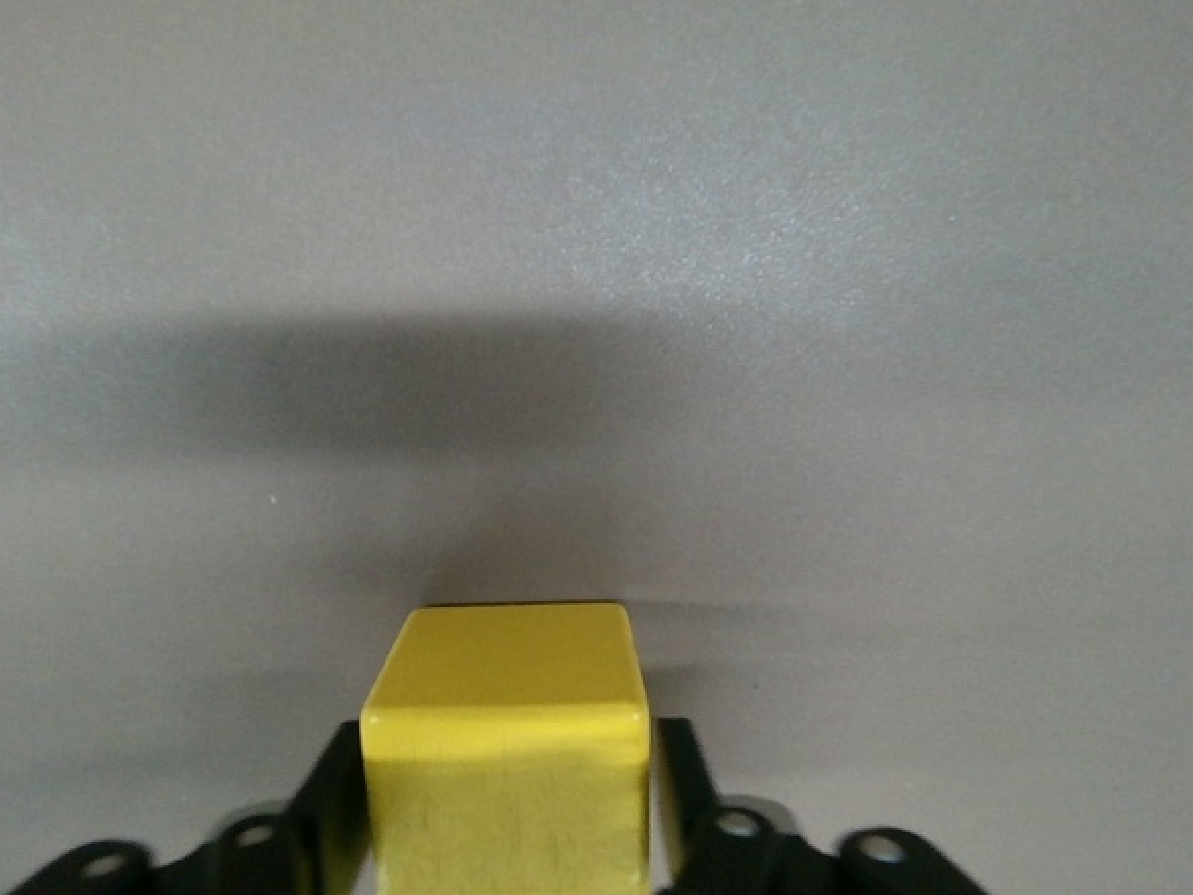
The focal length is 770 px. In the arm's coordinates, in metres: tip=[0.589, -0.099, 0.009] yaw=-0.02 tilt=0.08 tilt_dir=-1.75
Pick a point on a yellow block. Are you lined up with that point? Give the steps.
Yellow block: pixel (507, 714)
Going straight down, the gripper lands at: (516, 753)
Error right in the image ≈ 0.000 m
Error up in the image ≈ 0.026 m
Image right, in the arm's axes = (cos(yaw), sin(yaw)) = (cos(-0.02), sin(-0.02)) = (1.000, -0.020)
Image up, in the arm's axes = (-sin(yaw), cos(yaw)) = (0.020, 1.000)
Move = error right × image right + error up × image up = 0.000 × (1.000, -0.020) + 0.026 × (0.020, 1.000) = (0.001, 0.026) m
New position = tip + move = (0.589, -0.099) + (0.001, 0.026) = (0.590, -0.073) m
Distance to move = √(0.001² + 0.026²) = 0.026 m
Lined up (within 0.02 m)? 0.026 ≥ 0.02, so no
